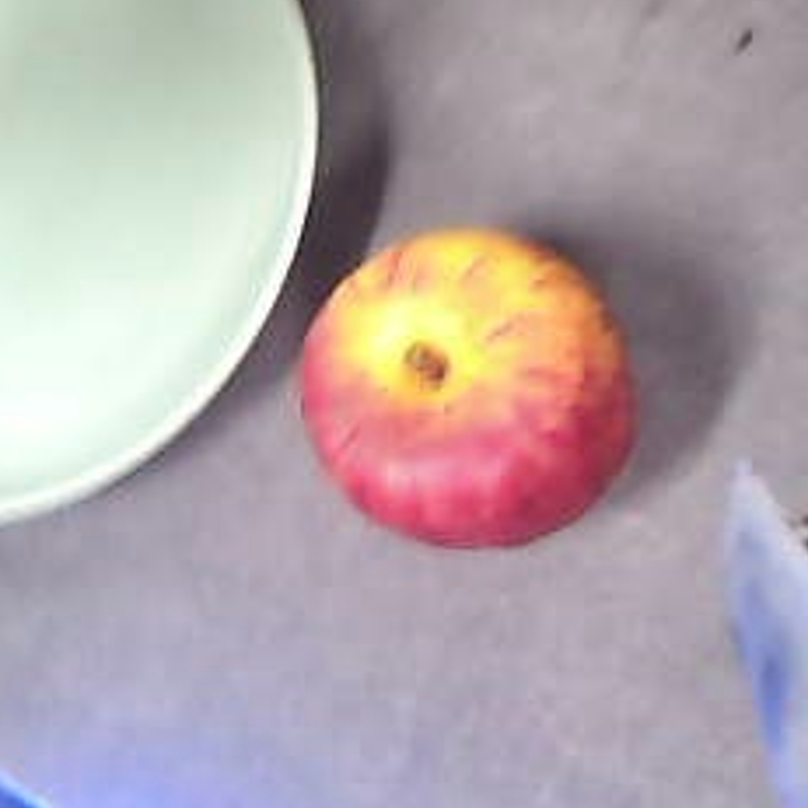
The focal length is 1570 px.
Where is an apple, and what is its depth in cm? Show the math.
Location: (466, 393)
Endpoints: (317, 450), (619, 329)
Apparent span = sqrt((619 - 317)**2 + (450 - 329)**2) = 325 px
Real span ~ 7.1 cm
Distance = focal length * real span / apparent span = 1570 * 7.1 / 325 = 34.3 cm
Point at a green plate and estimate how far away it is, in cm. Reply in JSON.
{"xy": [8, 166], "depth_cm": 46.1}
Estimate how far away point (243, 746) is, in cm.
39.5
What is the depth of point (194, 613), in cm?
40.9
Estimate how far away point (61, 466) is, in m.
0.417
